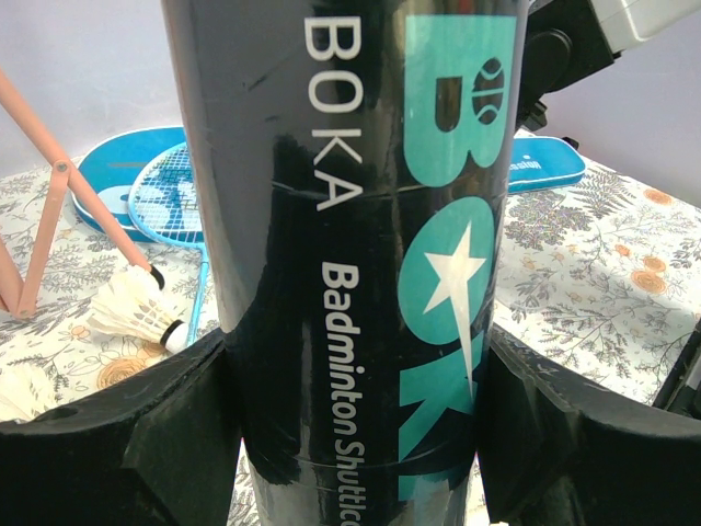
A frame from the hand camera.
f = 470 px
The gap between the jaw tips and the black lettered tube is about 9.5 cm.
